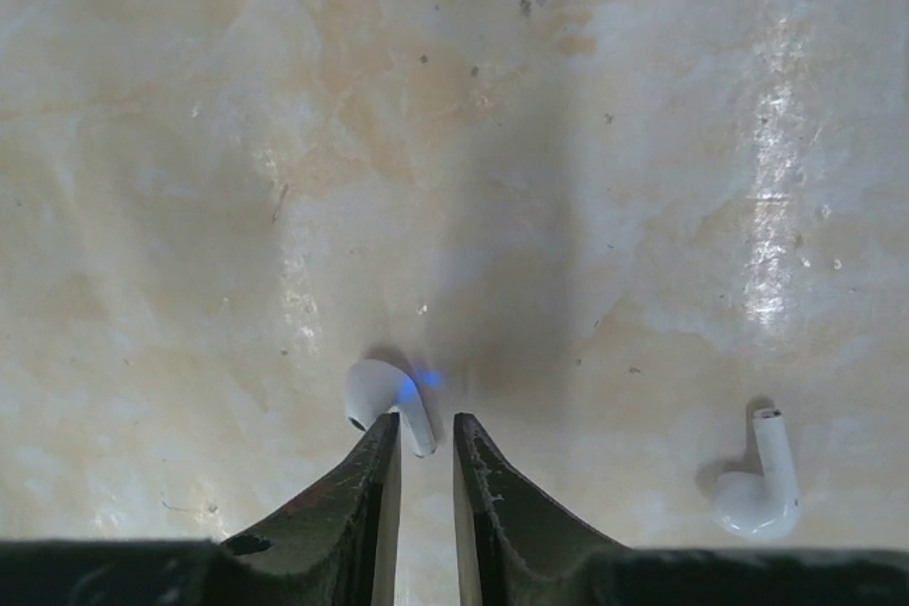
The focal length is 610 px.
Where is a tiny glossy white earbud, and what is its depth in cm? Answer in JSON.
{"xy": [386, 397], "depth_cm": 15.9}
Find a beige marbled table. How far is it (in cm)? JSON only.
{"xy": [128, 169], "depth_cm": 14.9}
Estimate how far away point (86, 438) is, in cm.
19.6
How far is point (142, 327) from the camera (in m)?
0.170
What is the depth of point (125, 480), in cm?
20.1
